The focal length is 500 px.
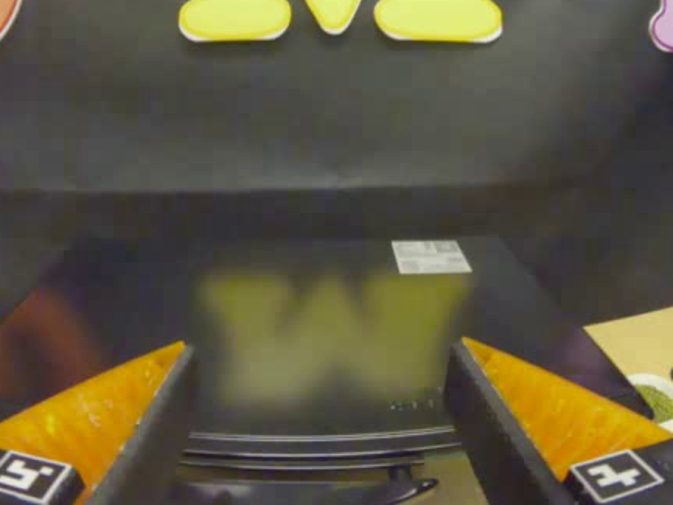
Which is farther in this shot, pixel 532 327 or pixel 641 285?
pixel 641 285

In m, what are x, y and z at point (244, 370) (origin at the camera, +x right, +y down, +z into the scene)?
(-0.044, 0.069, 0.241)

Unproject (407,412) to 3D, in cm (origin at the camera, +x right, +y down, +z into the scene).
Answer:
(3.1, 8.4, 21.3)

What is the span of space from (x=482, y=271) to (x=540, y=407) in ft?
0.75

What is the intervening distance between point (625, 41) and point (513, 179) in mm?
253

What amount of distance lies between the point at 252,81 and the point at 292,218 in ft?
0.56

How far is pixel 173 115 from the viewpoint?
47.8 centimetres

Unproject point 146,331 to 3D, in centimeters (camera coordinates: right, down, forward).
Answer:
(-10.5, 5.5, 26.6)

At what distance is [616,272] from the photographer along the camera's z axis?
2.117ft

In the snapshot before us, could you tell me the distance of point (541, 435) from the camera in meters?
0.10

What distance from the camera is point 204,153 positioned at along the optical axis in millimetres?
498

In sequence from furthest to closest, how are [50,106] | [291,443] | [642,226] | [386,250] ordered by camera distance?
[642,226] > [50,106] > [386,250] > [291,443]

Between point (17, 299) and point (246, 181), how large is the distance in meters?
0.34

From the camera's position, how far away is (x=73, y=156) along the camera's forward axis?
47.6 cm

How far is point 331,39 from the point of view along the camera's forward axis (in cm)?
46.9

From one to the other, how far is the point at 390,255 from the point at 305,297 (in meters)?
0.08

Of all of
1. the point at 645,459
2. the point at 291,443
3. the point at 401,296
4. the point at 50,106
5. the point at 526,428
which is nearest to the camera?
the point at 645,459

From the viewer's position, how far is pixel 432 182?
541mm

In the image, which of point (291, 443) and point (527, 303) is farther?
point (527, 303)

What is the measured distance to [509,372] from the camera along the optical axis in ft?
0.43

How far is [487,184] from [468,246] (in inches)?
8.38

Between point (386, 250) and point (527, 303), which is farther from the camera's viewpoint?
point (386, 250)

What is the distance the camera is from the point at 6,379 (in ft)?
0.67
